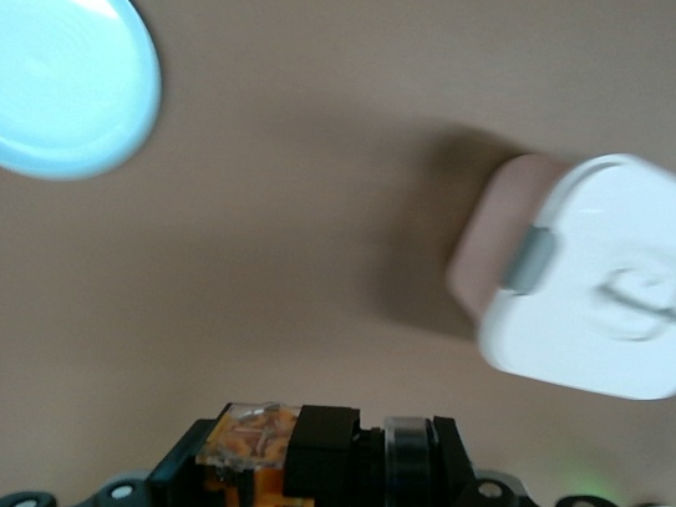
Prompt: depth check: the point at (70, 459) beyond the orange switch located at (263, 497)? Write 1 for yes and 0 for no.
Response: 1

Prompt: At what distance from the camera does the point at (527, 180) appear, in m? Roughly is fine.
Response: 0.50 m from the camera.

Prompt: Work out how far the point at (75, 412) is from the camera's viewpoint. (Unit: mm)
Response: Depth: 555 mm.

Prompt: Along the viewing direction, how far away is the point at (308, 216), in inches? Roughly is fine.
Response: Estimated at 21 in.

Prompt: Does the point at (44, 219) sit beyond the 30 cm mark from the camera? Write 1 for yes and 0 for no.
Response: 1

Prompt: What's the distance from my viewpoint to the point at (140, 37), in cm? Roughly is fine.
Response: Somewhere near 42 cm.

